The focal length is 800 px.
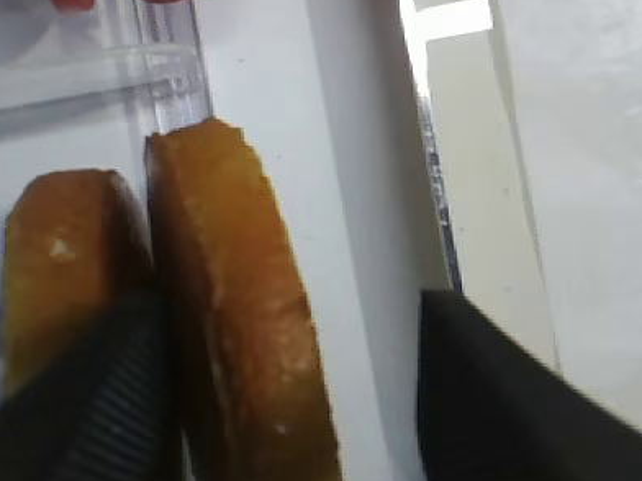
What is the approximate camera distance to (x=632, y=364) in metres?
0.245

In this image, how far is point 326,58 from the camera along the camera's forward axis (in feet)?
0.751

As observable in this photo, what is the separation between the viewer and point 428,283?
237mm

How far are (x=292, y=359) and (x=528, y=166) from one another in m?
0.140

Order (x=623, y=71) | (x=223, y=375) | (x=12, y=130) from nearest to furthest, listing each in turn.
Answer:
1. (x=223, y=375)
2. (x=12, y=130)
3. (x=623, y=71)

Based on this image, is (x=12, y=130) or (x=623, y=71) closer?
(x=12, y=130)

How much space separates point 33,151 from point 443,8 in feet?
0.404

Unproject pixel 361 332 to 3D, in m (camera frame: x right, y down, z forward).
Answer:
(0.011, 0.026, 0.236)

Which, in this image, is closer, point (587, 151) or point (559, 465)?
point (559, 465)

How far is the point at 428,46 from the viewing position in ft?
0.753

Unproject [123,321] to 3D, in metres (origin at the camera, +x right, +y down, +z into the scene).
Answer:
(-0.026, 0.011, 0.105)

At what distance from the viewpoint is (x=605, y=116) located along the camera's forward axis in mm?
238

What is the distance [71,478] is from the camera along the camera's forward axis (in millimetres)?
76

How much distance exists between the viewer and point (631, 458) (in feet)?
0.250

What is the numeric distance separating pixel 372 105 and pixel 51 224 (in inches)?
4.67

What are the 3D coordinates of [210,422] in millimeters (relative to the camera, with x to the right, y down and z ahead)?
(-17, 28, 127)

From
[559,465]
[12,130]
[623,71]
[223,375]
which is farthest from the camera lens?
[623,71]

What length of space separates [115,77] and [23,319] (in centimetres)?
10.8

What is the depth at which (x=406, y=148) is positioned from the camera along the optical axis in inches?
9.21

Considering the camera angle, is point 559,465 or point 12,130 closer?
point 559,465

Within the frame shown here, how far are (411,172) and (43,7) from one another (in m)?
0.114

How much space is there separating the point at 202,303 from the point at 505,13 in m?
0.152

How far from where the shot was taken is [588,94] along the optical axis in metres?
0.237
